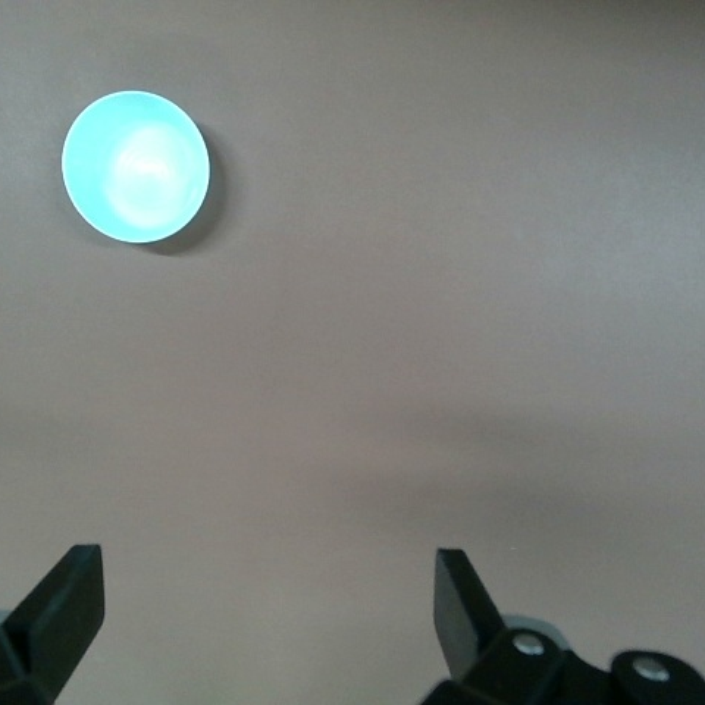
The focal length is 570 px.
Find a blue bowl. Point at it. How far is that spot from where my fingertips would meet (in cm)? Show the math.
Where the fingertips would meet: at (274, 561), depth ~ 16.4 cm
Blue bowl: at (134, 160), depth ~ 49.6 cm
Forward = object depth - fingertip depth = 49.6 - 16.4 = 33.2 cm
Right of the fingertips ~ -14.5 cm
Down from the fingertips ~ -23.0 cm
Total distance = sqrt(forward**2 + right**2 + down**2) = sqrt(33.2**2 + (-14.5)**2 + (-23.0)**2) = 42.9 cm
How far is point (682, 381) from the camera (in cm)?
54.7
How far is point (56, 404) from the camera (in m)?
0.54
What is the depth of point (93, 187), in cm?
48.7
